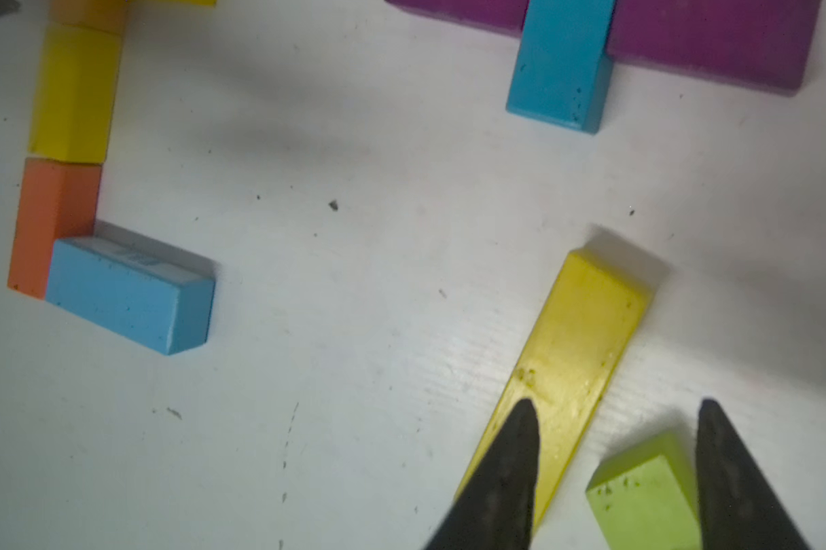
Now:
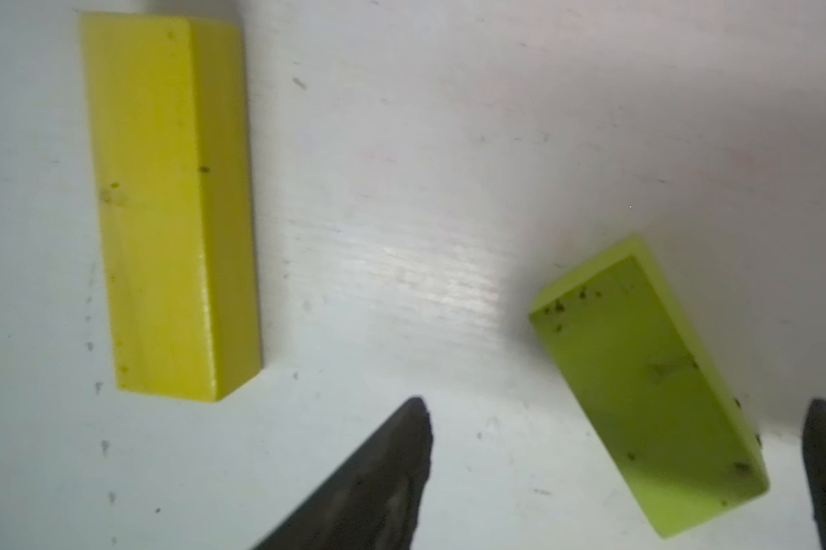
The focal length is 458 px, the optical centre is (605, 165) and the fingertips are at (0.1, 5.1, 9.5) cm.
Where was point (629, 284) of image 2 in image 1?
[660, 479]
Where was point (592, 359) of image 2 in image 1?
[633, 538]
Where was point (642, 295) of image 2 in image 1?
[670, 490]
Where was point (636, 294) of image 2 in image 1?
[665, 488]
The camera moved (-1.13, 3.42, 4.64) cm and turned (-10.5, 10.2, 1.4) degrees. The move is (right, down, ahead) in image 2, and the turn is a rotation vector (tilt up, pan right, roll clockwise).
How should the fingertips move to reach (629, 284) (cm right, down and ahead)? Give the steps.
In image 1: (660, 479)
Lens distortion: small, but non-square pixels can throw off triangulation
Depth ≈ 9.7 cm
Right of the camera ≈ 0.5 cm
Down from the camera ≈ 2.3 cm
Offset = (right, down, depth) - fingertips = (0.5, 2.3, 9.7) - (0.1, 5.1, 9.5) = (0.4, -2.8, 0.2) cm
Would closing now pinch that exact spot? no
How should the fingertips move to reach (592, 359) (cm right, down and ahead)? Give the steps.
In image 1: (633, 538)
Lens distortion: small, but non-square pixels can throw off triangulation
Depth ≈ 10.0 cm
Right of the camera ≈ -0.3 cm
Down from the camera ≈ 4.0 cm
Offset = (right, down, depth) - fingertips = (-0.3, 4.0, 10.0) - (0.1, 5.1, 9.5) = (-0.4, -1.1, 0.5) cm
Would closing now pinch that exact spot? maybe
